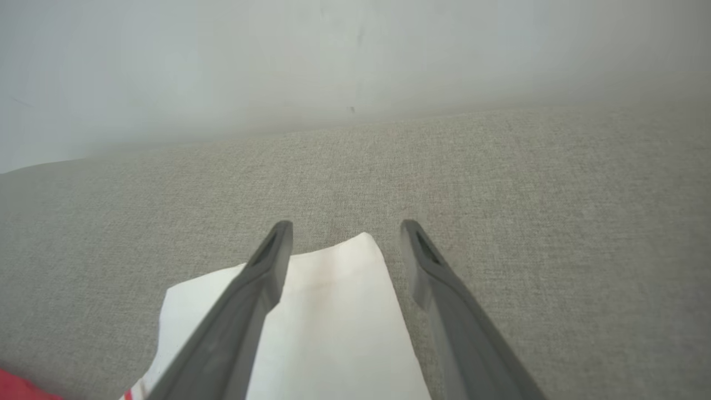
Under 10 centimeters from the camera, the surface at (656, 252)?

No.

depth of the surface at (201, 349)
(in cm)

5.6 centimeters.

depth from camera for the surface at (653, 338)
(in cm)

12.6 centimeters.

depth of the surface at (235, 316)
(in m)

0.064 meters.

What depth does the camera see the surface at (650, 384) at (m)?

0.115 meters.

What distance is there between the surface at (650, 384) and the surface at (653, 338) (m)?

0.023 meters.

